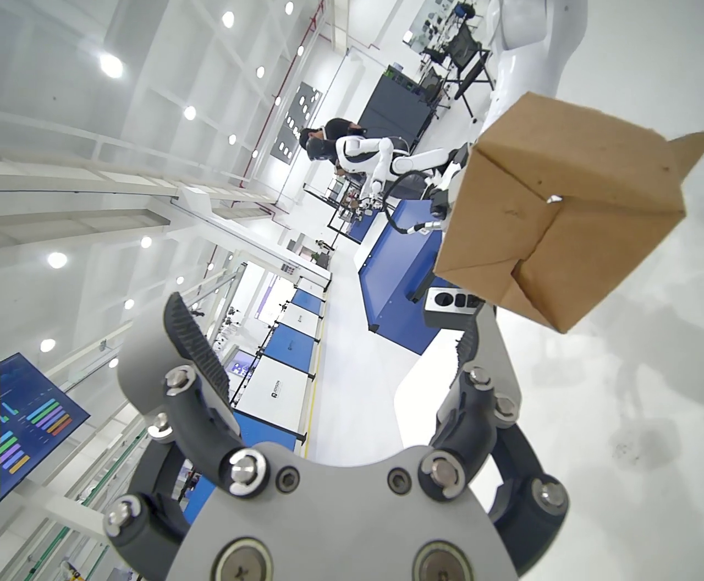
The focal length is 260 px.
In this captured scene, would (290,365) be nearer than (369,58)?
Yes

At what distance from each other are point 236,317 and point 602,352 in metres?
6.989

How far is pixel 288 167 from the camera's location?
714.7cm

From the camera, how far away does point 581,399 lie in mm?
300

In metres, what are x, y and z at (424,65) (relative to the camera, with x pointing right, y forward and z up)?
(2.050, 6.322, 5.847)

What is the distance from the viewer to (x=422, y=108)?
19.143ft

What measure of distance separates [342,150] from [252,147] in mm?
6088

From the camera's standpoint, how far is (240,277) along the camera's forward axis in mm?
6625

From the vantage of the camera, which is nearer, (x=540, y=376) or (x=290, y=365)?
(x=540, y=376)

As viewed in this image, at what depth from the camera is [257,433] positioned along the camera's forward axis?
130.35 inches

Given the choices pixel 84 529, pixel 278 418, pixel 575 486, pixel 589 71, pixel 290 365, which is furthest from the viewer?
pixel 290 365

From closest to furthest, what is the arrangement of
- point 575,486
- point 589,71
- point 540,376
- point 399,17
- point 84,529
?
point 575,486
point 540,376
point 589,71
point 84,529
point 399,17

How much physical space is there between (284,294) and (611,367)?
6752mm

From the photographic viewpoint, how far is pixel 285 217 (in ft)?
23.595

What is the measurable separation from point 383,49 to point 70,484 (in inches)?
435.51

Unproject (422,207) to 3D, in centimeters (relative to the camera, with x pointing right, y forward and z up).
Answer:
(27.8, 91.6, 31.4)

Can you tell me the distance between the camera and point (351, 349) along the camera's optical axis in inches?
143.97

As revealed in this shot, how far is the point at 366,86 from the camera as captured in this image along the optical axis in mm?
6595

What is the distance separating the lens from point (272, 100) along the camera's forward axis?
6.614m

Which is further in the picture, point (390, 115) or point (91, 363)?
point (390, 115)

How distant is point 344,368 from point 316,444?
0.976 m

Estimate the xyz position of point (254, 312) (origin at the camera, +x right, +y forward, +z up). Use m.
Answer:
(-2.190, 6.523, -0.365)

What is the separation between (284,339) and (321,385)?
148.4cm
